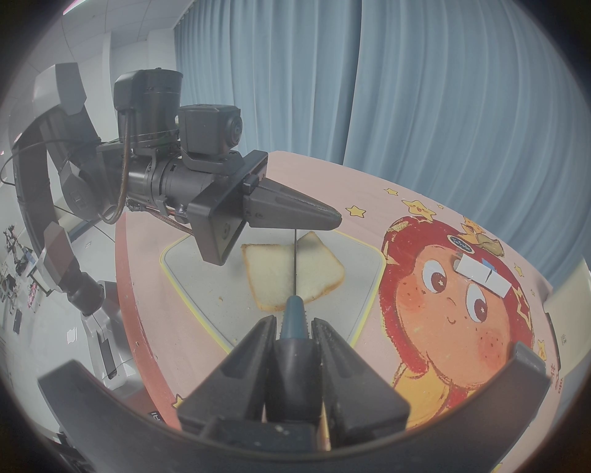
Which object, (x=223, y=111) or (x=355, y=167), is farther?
(x=355, y=167)

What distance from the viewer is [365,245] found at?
0.21 metres

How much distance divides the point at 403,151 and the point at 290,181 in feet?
2.50

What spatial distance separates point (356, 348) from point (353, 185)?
13.26 inches

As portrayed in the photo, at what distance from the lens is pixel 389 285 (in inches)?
6.54

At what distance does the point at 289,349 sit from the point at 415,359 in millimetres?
140

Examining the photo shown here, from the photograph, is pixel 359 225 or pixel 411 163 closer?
pixel 359 225

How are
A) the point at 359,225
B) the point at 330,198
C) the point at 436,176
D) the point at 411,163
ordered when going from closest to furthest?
1. the point at 359,225
2. the point at 330,198
3. the point at 436,176
4. the point at 411,163

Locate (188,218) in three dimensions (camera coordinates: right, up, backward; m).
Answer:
(-0.058, 0.010, -0.077)

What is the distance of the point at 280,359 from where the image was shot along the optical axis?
2.37 inches

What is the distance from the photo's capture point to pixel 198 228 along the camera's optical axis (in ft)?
0.27

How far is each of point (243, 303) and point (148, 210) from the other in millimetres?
130

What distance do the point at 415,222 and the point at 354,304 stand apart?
0.23 metres

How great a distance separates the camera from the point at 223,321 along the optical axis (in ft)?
0.44

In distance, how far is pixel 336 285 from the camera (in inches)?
6.33

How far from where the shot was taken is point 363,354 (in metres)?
0.11

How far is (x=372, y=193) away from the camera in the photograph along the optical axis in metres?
0.33

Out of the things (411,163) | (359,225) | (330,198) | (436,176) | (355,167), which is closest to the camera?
(359,225)

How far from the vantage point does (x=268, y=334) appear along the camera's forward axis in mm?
72

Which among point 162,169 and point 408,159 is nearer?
point 162,169

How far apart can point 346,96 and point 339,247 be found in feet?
3.07

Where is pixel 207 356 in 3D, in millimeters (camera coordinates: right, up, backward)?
(-77, -105, -109)

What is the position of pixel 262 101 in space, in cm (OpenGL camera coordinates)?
(-27.3, 109.9, -104.1)
